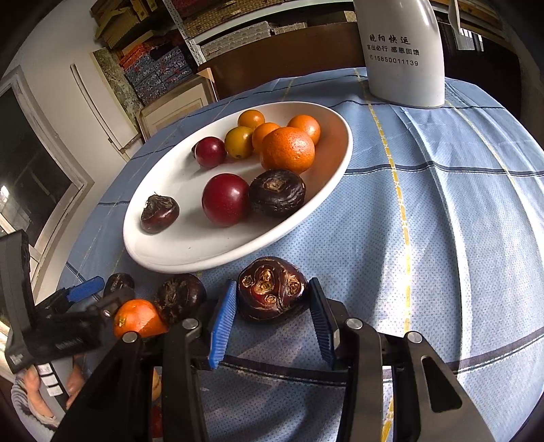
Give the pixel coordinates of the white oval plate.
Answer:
(190, 258)

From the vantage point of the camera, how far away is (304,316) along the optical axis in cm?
12.0

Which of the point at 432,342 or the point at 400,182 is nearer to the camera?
the point at 432,342

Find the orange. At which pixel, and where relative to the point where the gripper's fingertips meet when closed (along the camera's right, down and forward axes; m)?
[138, 320], offset (-0.099, 0.028, -0.011)

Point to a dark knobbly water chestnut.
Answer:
(269, 286)

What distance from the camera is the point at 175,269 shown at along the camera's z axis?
0.123 m

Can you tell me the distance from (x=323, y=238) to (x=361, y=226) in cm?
2.9

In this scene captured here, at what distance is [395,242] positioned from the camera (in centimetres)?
12.3

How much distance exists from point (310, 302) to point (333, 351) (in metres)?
0.041

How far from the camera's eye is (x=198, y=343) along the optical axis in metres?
0.069

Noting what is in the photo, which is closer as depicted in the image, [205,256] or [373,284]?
[373,284]

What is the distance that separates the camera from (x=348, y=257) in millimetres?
132

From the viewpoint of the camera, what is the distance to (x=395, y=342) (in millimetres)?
67

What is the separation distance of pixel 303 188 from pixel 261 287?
7.4cm

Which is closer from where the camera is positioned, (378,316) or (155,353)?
(155,353)

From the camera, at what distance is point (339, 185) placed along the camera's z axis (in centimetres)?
17.4

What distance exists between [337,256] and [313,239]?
0.023 m

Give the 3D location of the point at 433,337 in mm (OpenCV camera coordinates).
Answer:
(91, 61, 82)

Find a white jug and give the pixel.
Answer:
[405, 61]

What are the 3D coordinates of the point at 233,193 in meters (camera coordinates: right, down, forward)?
(-0.029, -0.027, 0.149)

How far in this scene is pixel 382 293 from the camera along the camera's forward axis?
0.346ft
